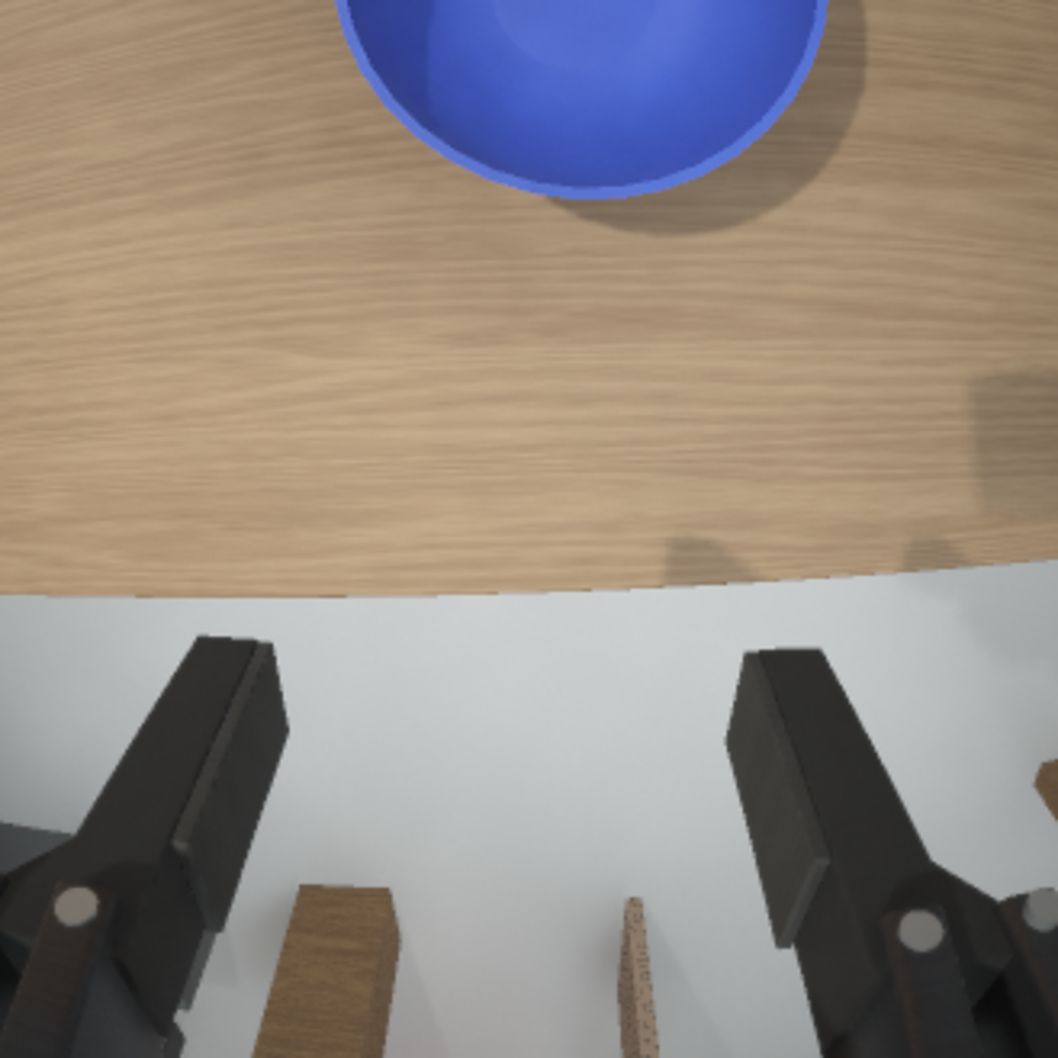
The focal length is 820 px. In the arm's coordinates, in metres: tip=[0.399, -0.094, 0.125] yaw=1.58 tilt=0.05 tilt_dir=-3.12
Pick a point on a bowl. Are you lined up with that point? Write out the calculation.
Bowl: pixel (583, 30)
Spot straight below the gripper: (518, 378)
Error right in the picture ≈ 0.021 m
Error up in the picture ≈ 0.114 m
Picture right, in the arm's axes = (cos(yaw), sin(yaw)) = (cos(1.58), sin(1.58)) = (-0.009, 1.000)
Picture up, in the arm's axes = (-sin(yaw), cos(yaw)) = (-1.000, -0.009)
Move = error right × picture right + error up × picture up = 0.021 × (-0.009, 1.000) + 0.114 × (-1.000, -0.009) = (-0.114, 0.020) m
Goal = tip + move = (0.399, -0.094) + (-0.114, 0.020) = (0.285, -0.074) m
Distance to move = √((-0.114)² + 0.020²) = 0.116 m
Lined up (within 0.02 m)? 0.116 ≥ 0.02, so no
